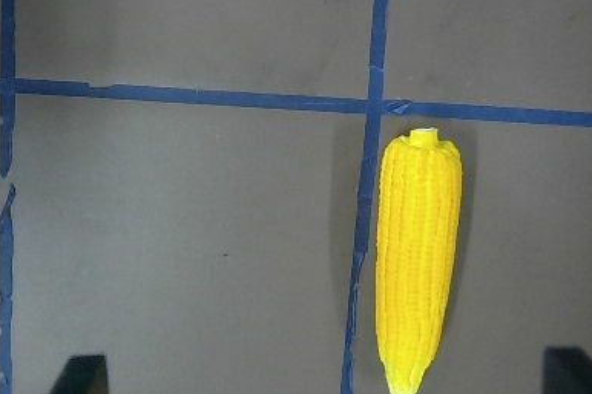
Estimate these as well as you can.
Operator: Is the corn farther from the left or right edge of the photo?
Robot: left
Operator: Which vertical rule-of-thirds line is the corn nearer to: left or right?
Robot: right
